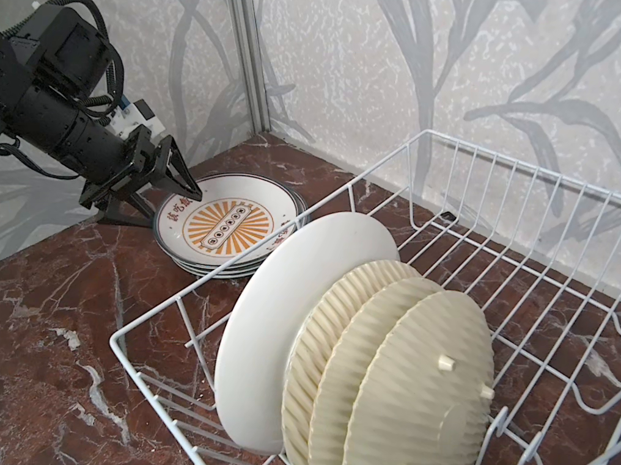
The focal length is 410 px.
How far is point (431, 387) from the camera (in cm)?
26.7
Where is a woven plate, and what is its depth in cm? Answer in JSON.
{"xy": [418, 423], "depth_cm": 26.0}
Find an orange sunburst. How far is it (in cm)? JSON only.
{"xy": [227, 225], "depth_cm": 59.4}
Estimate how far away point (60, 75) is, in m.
0.416
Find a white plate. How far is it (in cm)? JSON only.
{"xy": [345, 240], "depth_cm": 31.1}
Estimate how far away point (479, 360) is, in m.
0.314
